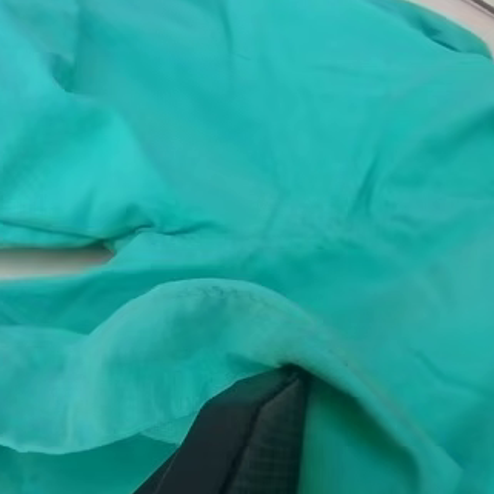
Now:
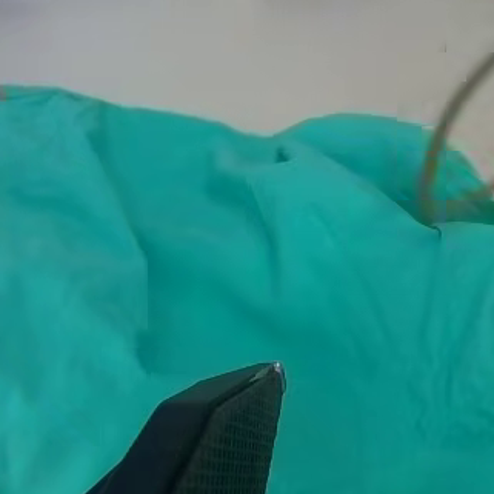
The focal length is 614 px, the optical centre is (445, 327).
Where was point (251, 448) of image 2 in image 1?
on the gripper
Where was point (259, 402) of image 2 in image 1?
on the gripper
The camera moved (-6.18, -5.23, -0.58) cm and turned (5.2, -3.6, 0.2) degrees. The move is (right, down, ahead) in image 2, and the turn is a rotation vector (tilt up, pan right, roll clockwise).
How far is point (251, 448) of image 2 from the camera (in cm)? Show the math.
In image 1: it moves with the camera, so can't triangulate
Depth ≈ 9.0 cm
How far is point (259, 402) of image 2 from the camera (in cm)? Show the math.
In image 1: it moves with the camera, so can't triangulate
Depth ≈ 9.5 cm
